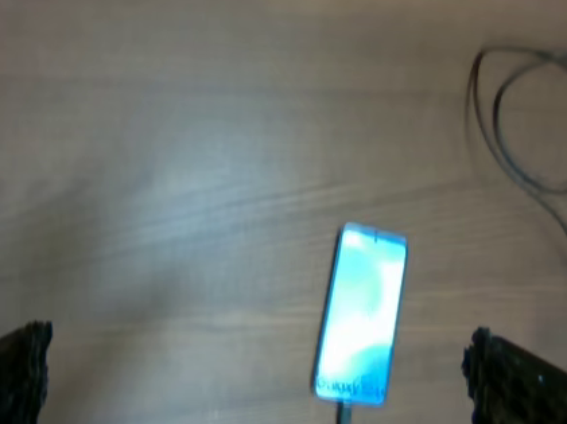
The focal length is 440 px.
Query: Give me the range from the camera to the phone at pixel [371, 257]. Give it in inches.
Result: 16.7 in
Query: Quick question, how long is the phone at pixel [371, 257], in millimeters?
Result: 164 mm
